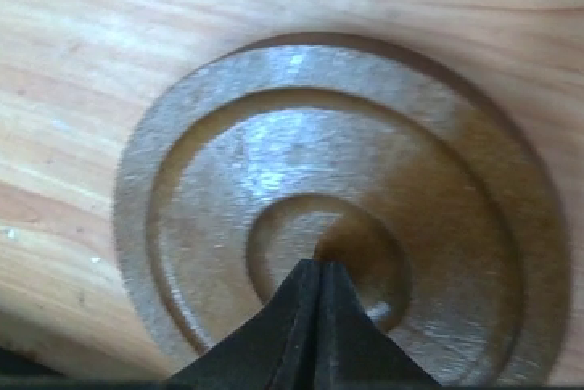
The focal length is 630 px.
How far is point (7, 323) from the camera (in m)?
0.204
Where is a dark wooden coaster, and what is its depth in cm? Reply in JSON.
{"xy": [346, 150], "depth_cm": 13.1}
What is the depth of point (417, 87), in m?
0.122
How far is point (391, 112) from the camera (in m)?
0.125
